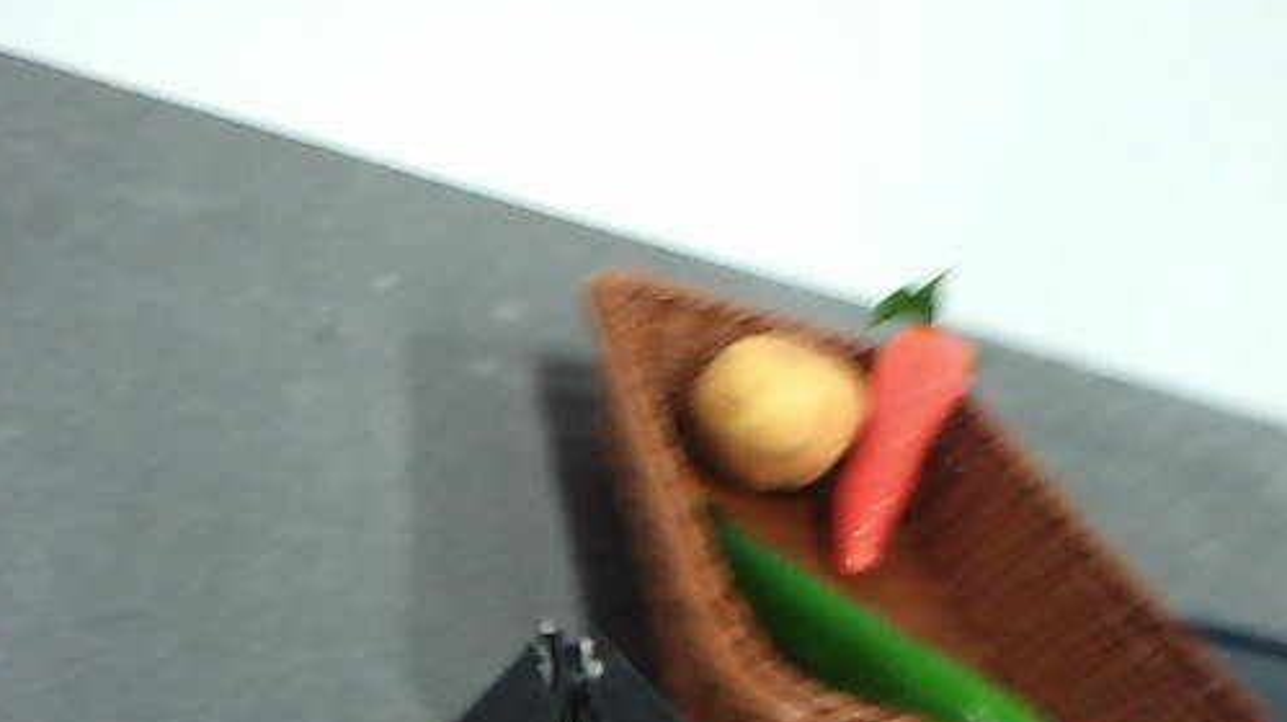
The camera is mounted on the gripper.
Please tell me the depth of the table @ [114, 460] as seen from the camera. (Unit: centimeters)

The depth is 37.7 cm.

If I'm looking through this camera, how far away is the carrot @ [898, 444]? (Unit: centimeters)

The depth is 48.8 cm.

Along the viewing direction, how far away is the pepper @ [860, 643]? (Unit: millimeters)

368 mm or so.

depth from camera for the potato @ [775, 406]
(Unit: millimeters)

Looks like 457 mm.

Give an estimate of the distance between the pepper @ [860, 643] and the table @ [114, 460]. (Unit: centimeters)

Close to 24.4 cm.

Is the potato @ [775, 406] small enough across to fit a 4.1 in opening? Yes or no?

yes

